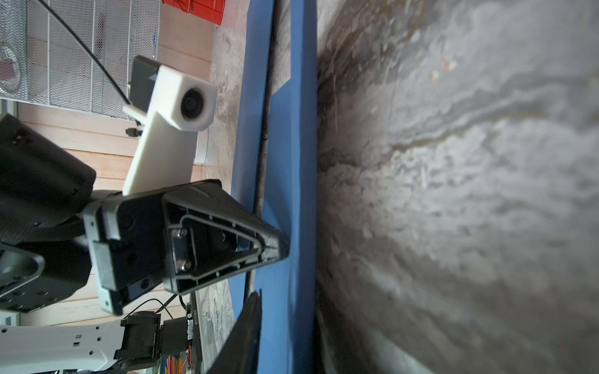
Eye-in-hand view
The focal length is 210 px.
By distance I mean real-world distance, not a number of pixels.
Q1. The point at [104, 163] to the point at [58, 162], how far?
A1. 0.581 m

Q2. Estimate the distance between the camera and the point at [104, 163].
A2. 0.597 m

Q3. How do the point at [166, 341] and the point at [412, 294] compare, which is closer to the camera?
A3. the point at [412, 294]

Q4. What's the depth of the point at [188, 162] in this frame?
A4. 0.163 m

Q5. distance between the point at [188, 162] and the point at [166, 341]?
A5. 0.433 m

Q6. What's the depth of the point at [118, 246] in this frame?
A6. 0.118 m

